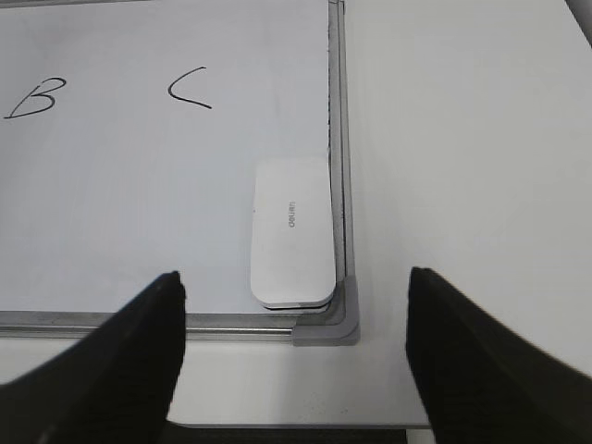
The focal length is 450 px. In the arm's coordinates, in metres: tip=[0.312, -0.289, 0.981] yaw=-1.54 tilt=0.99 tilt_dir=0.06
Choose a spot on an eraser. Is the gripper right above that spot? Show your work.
Eraser: pixel (293, 232)
Spot straight below the gripper: (305, 415)
Offset right in the picture ≈ -0.006 m
Offset up in the picture ≈ 0.127 m
Picture right, in the arm's axes = (cos(yaw), sin(yaw)) = (cos(-1.54), sin(-1.54)) = (0.031, -1.000)
Picture up, in the arm's axes = (-sin(yaw), cos(yaw)) = (1.000, 0.031)
Move = offset right × picture right + offset up × picture up = -0.006 × (0.031, -1.000) + 0.127 × (1.000, 0.031) = (0.127, 0.010) m
Goal = tip + move = (0.312, -0.289) + (0.127, 0.010) = (0.439, -0.279) m
Length of the move = √(0.127² + 0.010²) = 0.127 m
Lined up (within 0.02 m)? 0.127 ≥ 0.02, so no
